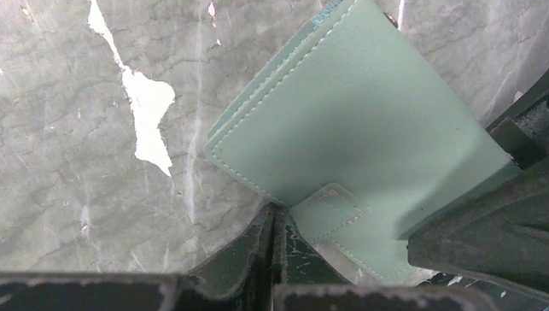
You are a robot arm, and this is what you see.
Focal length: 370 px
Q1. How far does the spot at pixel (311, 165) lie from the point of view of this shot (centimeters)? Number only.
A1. 12.7

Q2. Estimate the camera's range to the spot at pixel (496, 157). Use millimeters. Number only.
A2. 127

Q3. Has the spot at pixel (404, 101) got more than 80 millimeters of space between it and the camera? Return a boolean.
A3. True

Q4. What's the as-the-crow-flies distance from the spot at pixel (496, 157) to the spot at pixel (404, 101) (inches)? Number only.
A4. 1.7

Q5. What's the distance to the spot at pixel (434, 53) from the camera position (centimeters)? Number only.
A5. 16.2

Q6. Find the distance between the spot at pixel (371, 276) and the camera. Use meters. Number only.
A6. 0.173

